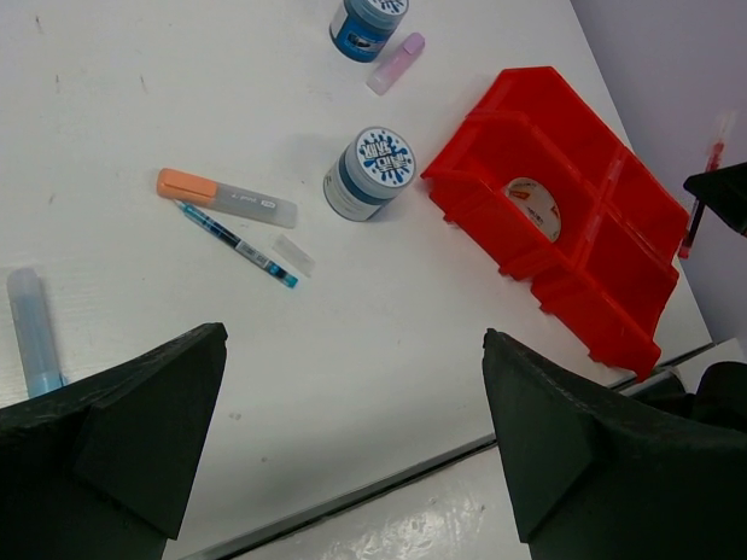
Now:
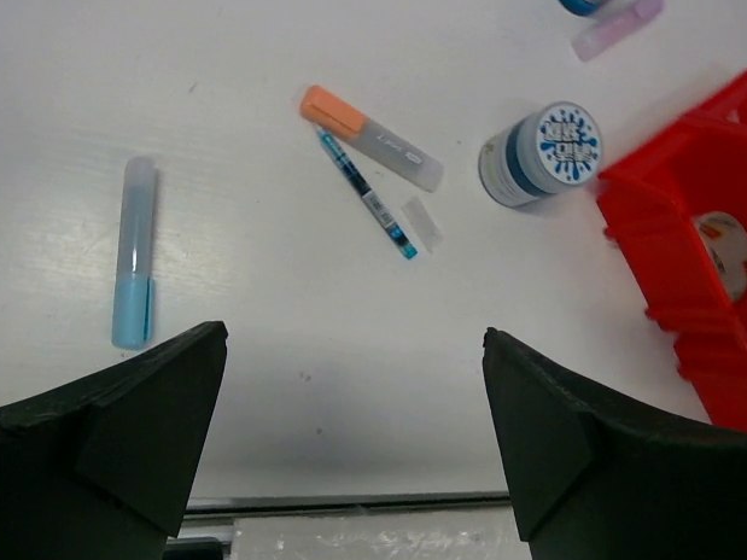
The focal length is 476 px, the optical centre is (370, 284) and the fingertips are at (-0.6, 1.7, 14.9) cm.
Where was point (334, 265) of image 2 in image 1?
[230, 312]
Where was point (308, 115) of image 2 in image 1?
[165, 194]
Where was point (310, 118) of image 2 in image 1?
[168, 196]
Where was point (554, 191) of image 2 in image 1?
[389, 196]
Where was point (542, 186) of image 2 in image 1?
[378, 195]
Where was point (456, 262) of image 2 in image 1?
[334, 278]
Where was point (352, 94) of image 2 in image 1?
[199, 167]
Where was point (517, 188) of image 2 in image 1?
[360, 204]
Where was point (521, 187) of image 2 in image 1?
[364, 201]
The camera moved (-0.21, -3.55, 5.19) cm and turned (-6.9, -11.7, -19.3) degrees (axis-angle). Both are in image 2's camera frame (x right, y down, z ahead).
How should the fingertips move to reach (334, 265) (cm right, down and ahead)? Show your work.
Match in image 1: (230, 312)
Lens distortion: small
Without the rotation = (230, 312) rotated by (6.9, 11.7, 19.3) degrees = (337, 225)
Parallax in y = 225 - 265 = -40 px
Pixels from centre = 225 - 284 = -59 px
Depth = (focal length * move down - pixels from centre * move ahead) / parallax = (476 * (-3.55) - (-59) * 5.19) / (-40) = (-1689.8 - (-306.21)) / (-40) = -1383.59 / (-40) = 34.6 cm
Right of the camera = (x - centre x) * depth / focal length = (334 - 370) * 34.6 / 476 = -2.6 cm
Down from the camera = (y - centre y) * depth / focal length = (265 - 284) * 34.6 / 476 = -1.4 cm
From the fingertips = (right, down, depth) - fingertips = (-2.6, -1.4, 34.6) - (-0.6, 1.7, 14.9) = (-2.0, -3.1, 19.7) cm
Between the fingers? no
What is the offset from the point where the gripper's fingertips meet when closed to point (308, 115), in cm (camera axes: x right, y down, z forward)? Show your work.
Match in image 1: (165, 194)
Lens distortion: small
Without the rotation = (165, 194) rotated by (6.9, 11.7, 19.3) degrees = (314, 94)
Parallax in y = 94 - 115 = -21 px
Pixels from centre = 94 - 284 = -190 px
Depth = (focal length * move down - pixels from centre * move ahead) / parallax = (476 * (-3.55) - (-190) * 5.19) / (-21) = (-1689.8 - (-986.1)) / (-21) = -703.7 / (-21) = 33.5 cm
Right of the camera = (x - centre x) * depth / focal length = (308 - 370) * 33.5 / 476 = -4.4 cm
Down from the camera = (y - centre y) * depth / focal length = (115 - 284) * 33.5 / 476 = -11.9 cm
From the fingertips = (right, down, depth) - fingertips = (-4.4, -11.9, 33.5) - (-0.6, 1.7, 14.9) = (-3.8, -13.6, 18.6) cm
Between the fingers? no
